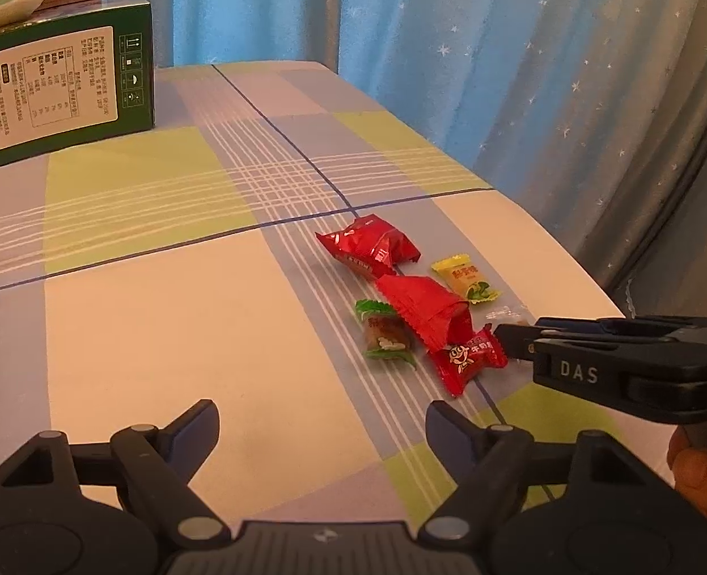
Need depth of the point at (560, 269) from the camera. Answer in meters.
Answer: 0.321 metres
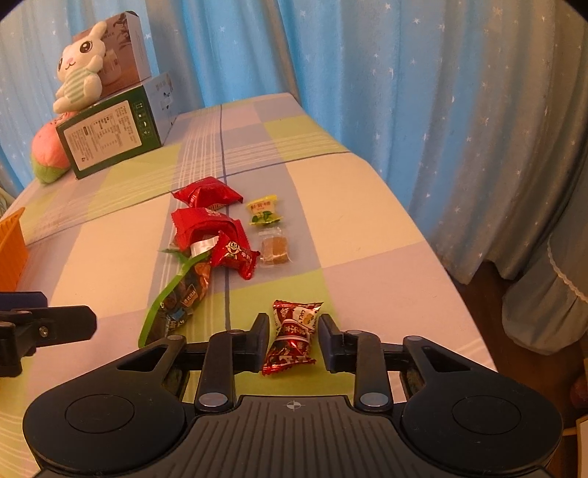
Need depth of the point at (509, 160) from the camera. Answer in meters.
Answer: 0.627 metres
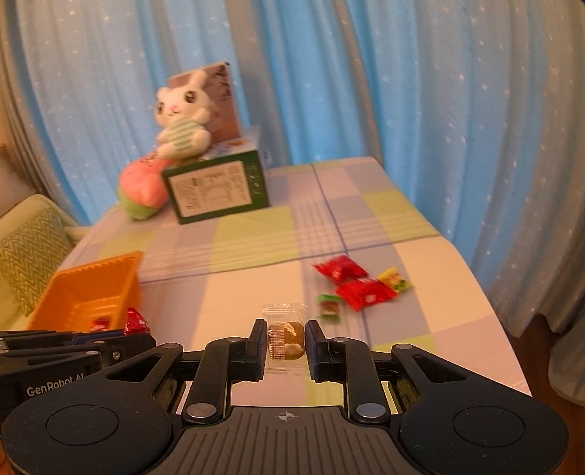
Need depth of the point at (297, 108) from the camera. Answer in meters.
Answer: 0.791 metres
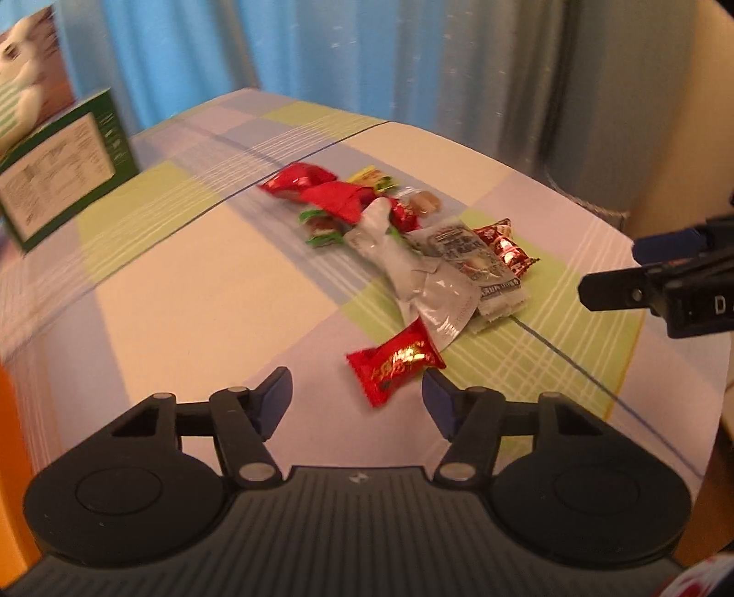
Need depth of the point at (421, 310) from the camera. Answer in meters.
Answer: 0.189 metres
